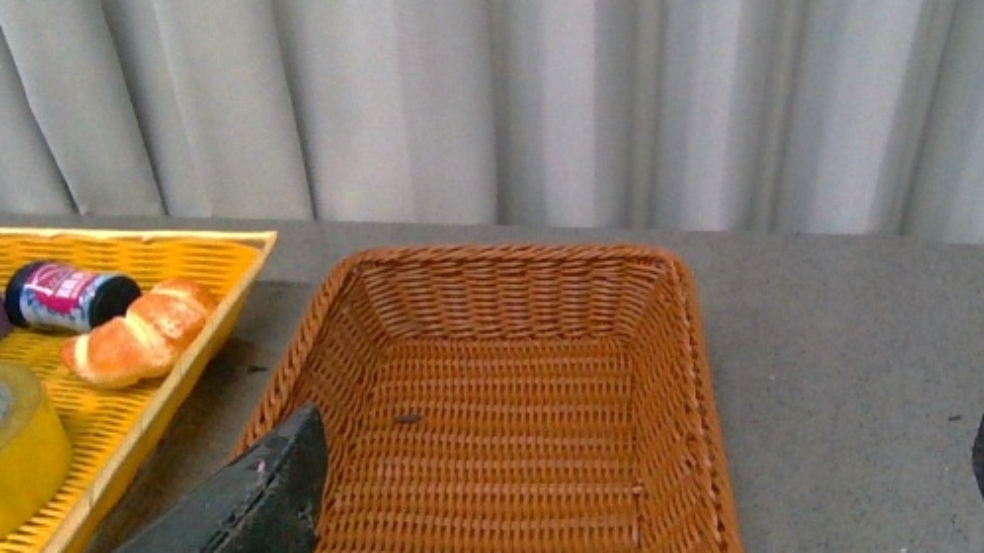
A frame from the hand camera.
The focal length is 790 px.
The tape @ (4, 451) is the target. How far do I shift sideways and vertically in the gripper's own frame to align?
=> Left: 305 mm; down: 227 mm
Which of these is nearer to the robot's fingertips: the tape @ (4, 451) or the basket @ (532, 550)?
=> The basket
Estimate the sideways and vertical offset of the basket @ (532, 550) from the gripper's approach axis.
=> Left: 28 mm; down: 266 mm
